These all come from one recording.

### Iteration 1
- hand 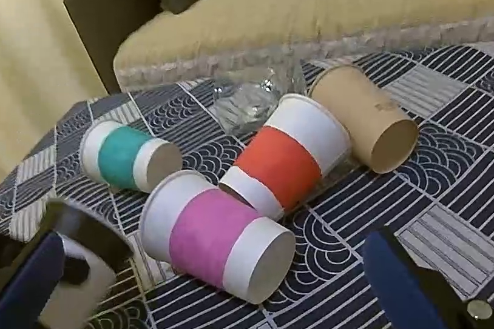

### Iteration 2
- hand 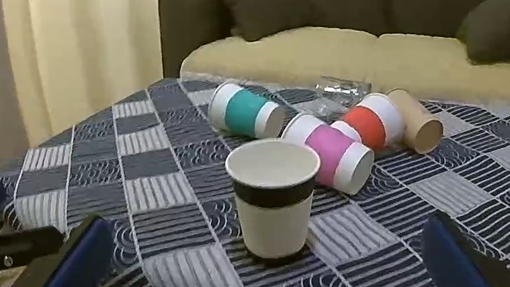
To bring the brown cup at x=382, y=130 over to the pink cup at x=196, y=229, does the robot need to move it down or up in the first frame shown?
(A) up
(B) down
B
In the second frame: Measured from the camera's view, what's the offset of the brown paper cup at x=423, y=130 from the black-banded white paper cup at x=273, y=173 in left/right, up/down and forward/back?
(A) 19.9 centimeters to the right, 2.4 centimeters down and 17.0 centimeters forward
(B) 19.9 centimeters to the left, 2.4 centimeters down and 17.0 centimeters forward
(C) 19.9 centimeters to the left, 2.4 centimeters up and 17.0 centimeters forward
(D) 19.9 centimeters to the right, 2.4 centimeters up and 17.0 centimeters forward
D
